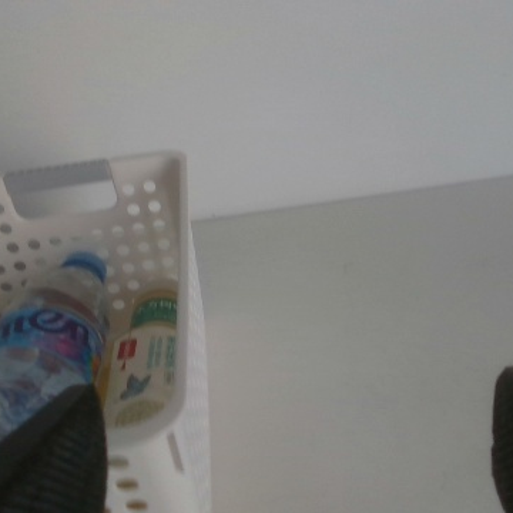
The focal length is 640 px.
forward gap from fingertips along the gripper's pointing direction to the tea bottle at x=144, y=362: 236mm
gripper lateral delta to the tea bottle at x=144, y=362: left: 87mm
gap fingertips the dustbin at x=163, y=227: 379mm
